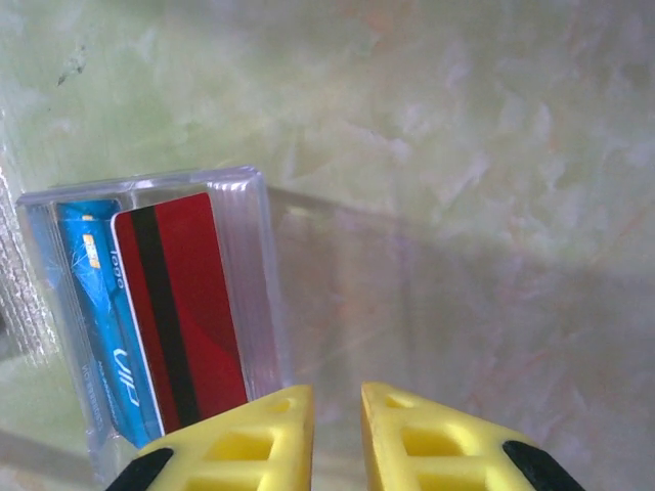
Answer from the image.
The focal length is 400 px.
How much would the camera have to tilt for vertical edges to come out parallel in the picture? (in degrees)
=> 77
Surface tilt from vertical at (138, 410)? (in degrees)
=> 45
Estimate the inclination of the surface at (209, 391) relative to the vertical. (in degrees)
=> 73
